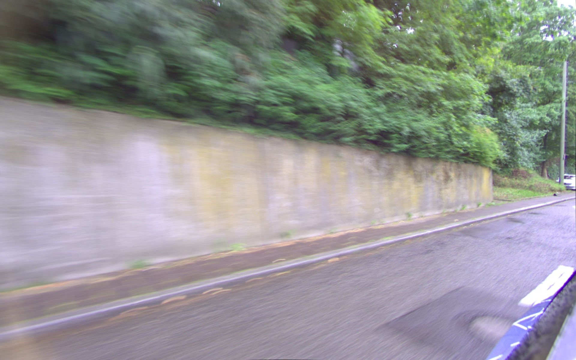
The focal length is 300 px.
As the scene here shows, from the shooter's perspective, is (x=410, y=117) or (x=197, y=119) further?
(x=410, y=117)

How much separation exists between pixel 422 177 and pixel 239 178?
7.01 m

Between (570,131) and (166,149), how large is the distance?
35.4 meters

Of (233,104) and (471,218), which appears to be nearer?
(233,104)

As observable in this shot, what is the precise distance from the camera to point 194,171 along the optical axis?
5.18m

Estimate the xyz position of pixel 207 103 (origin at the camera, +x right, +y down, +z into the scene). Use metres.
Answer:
(-1.39, -1.28, 5.43)

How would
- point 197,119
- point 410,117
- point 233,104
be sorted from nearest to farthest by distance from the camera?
point 197,119
point 233,104
point 410,117

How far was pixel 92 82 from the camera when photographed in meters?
4.01

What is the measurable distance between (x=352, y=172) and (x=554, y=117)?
31.4m

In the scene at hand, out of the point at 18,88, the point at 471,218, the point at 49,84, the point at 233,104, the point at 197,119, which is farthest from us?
the point at 471,218

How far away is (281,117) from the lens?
6163 millimetres

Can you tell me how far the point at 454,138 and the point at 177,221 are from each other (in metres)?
9.32

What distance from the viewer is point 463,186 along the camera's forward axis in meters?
11.9

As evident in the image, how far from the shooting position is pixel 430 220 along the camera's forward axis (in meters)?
9.25

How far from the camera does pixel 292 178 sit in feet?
21.4

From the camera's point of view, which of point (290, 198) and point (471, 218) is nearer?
point (290, 198)

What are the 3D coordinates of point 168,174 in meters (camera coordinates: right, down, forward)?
(-1.91, -0.03, 4.90)

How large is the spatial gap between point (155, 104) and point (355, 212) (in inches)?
212

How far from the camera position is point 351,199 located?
7743mm

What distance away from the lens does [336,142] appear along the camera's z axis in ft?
24.4

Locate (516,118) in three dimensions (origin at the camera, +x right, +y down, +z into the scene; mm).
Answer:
(15327, -3685, 19644)

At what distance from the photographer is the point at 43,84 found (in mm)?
3933

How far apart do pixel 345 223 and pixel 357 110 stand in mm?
2720
